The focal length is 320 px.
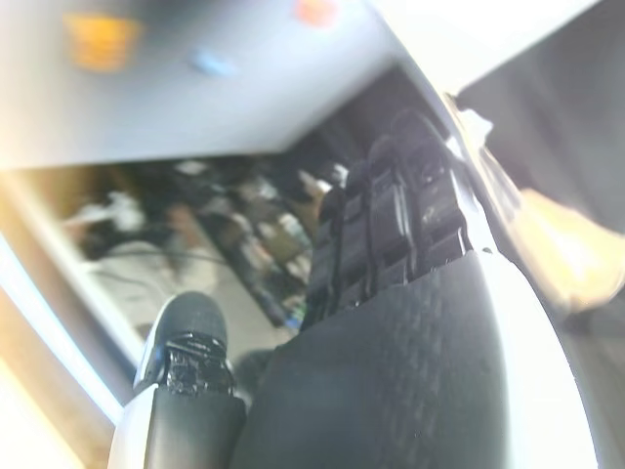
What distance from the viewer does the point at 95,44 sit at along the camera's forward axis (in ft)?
0.742

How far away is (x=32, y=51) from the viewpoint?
213 mm

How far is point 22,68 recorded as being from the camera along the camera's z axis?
0.723ft

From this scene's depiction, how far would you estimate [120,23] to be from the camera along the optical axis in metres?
0.231

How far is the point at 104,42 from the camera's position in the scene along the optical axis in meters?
0.225

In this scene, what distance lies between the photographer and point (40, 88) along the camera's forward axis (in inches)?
9.57

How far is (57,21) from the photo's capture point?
205mm
